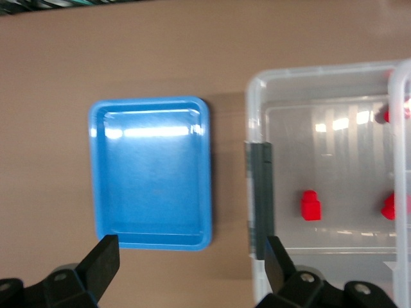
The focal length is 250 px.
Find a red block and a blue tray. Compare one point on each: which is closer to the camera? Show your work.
Red block: pixel (311, 205), depth ≈ 49.4 cm
Blue tray: pixel (151, 173), depth ≈ 56.9 cm
Compare the depths: 49.4 < 56.9
Answer: red block
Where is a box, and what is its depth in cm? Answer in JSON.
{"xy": [257, 90], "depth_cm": 36.4}
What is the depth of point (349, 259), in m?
0.535
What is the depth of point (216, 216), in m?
0.560
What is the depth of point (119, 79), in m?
0.557
